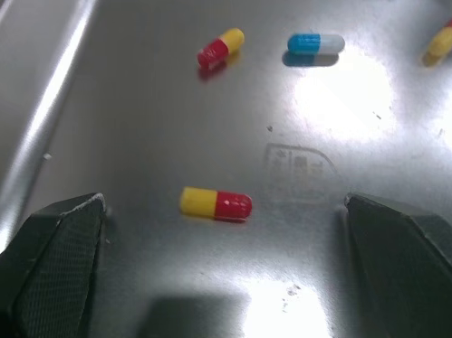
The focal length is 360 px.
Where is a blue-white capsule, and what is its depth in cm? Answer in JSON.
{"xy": [301, 42], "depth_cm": 12.9}
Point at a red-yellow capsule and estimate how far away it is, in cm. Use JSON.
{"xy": [218, 205], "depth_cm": 10.1}
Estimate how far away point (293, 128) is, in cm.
11.7
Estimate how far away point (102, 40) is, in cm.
14.0
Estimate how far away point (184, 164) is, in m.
0.112
